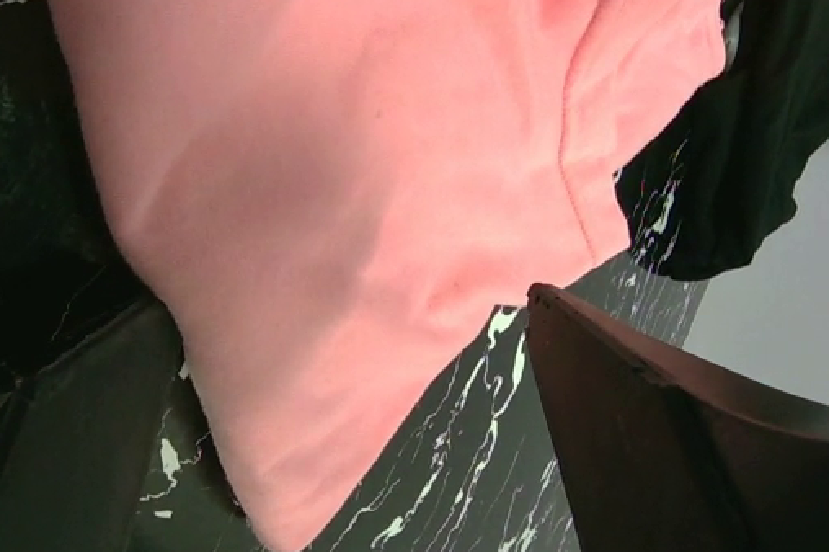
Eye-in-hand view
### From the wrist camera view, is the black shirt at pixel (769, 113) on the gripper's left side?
No.

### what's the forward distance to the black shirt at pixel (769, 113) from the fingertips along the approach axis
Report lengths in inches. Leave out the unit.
10.0

